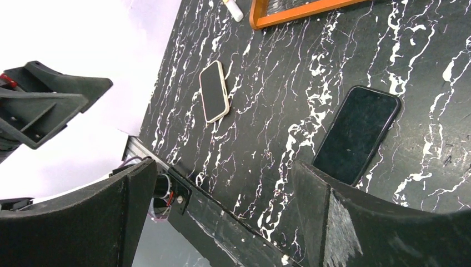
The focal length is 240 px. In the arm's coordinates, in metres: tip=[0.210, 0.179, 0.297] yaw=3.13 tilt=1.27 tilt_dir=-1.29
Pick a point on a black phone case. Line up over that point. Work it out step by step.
Black phone case: pixel (393, 115)
Where the gripper would land: (359, 186)
Gap right in the picture ≈ 0.060 m
Gap up in the picture ≈ 0.093 m
Picture right, in the arm's axes = (cos(yaw), sin(yaw)) = (cos(3.13), sin(3.13)) = (-1.000, 0.012)
Picture up, in the arm's axes = (-sin(yaw), cos(yaw)) = (-0.012, -1.000)
Move = gap right × picture right + gap up × picture up = 0.060 × (-1.000, 0.012) + 0.093 × (-0.012, -1.000) = (-0.061, -0.092) m
New position = tip + move = (0.210, 0.179) + (-0.061, -0.092) = (0.149, 0.087) m
Length of the move = √((-0.061)² + (-0.092)²) = 0.110 m
Already lined up (within 0.02 m)? 0.110 ≥ 0.02, so no
